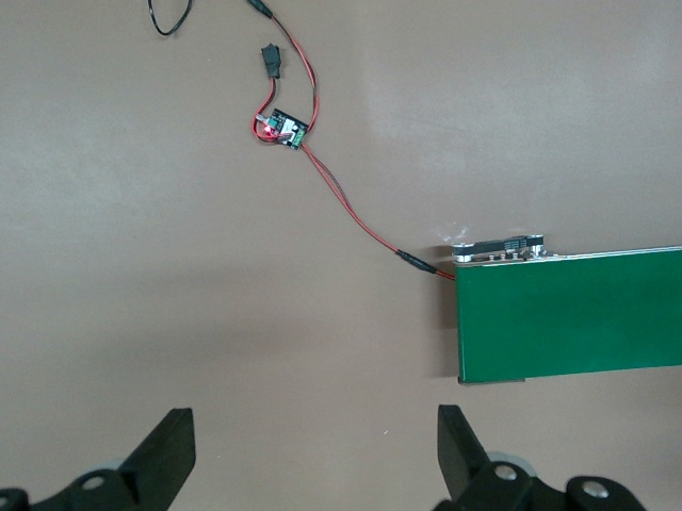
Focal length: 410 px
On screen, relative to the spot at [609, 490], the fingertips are higher.
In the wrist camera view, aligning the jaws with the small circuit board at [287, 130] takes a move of 63 mm left and 195 mm up.
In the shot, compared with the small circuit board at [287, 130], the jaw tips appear lower.
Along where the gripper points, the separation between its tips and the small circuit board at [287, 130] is 379 mm.
